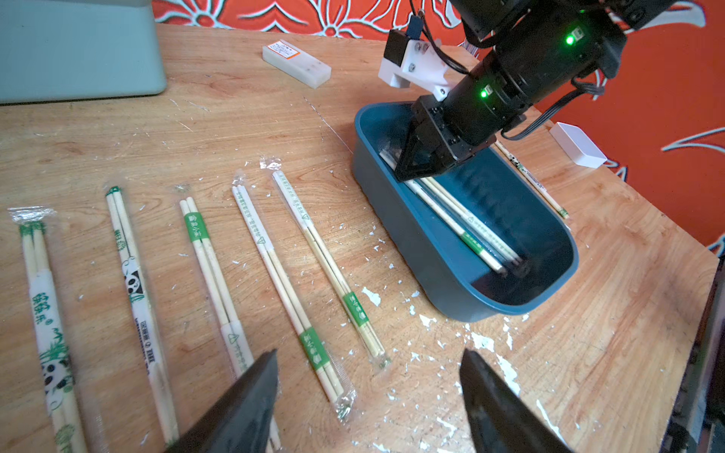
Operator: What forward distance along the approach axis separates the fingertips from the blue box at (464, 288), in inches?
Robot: 3 inches ahead.
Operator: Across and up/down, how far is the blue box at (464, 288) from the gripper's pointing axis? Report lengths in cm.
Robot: You'd move 7 centimeters right and 4 centimeters down.
